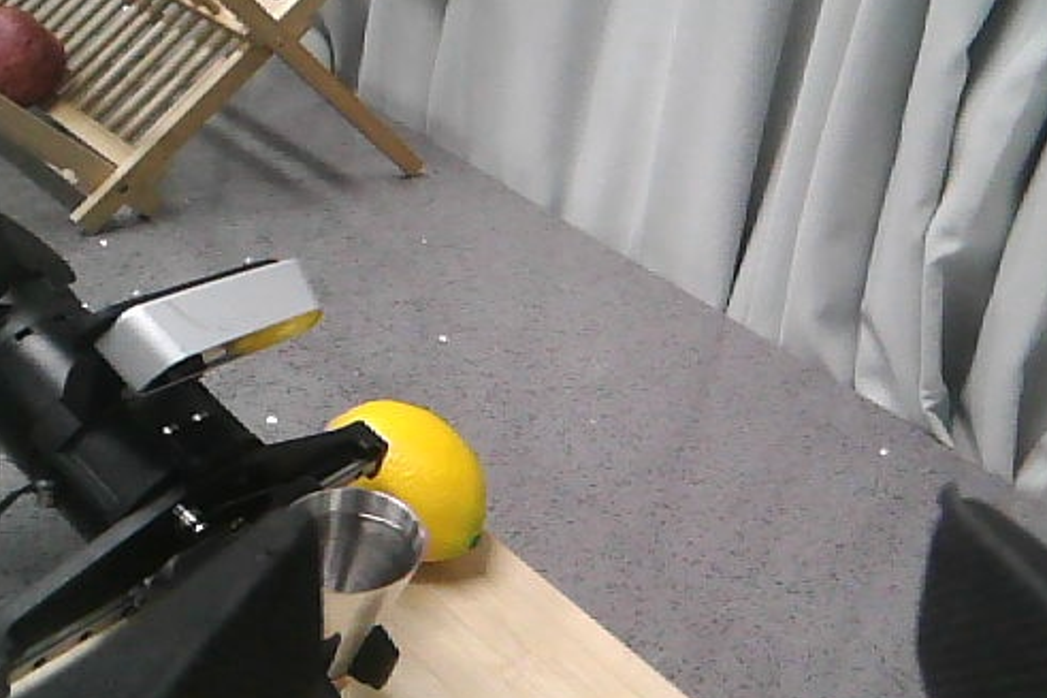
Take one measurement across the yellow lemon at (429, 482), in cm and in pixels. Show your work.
Real size ≈ 8.1 cm
Endpoints: (363, 405), (478, 539)
Size in pixels = √((478 − 363)² + (539 − 405)²) = 177 px
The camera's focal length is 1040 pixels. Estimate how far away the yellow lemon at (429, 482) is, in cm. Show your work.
Distance from the camera = focal length × real size ÷ size in pixels = 1040 × 8.1 ÷ 177 = 47.6 cm
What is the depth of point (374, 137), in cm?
87.4
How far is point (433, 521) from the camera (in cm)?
45.8
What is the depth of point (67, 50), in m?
0.863
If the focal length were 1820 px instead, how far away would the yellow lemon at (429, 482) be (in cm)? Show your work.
Distance from the camera = focal length × real size ÷ size in pixels = 1820 × 8.1 ÷ 177 = 83.3 cm
